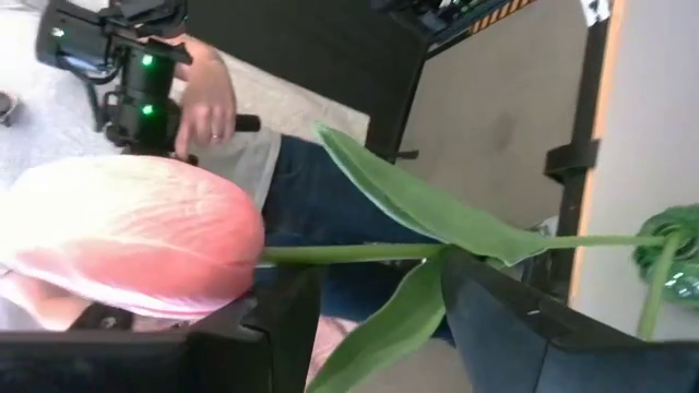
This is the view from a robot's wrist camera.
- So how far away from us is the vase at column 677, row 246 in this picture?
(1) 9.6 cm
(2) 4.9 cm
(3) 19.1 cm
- (3) 19.1 cm
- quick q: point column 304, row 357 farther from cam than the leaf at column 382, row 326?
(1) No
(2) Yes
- (1) No
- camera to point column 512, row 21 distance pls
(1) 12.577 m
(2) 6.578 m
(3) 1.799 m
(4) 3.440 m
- (3) 1.799 m
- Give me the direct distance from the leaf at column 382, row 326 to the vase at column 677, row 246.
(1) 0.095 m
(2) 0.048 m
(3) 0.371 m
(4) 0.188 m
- (4) 0.188 m
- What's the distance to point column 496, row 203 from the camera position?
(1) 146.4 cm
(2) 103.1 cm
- (1) 146.4 cm
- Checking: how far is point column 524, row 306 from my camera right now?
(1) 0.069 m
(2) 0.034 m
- (1) 0.069 m
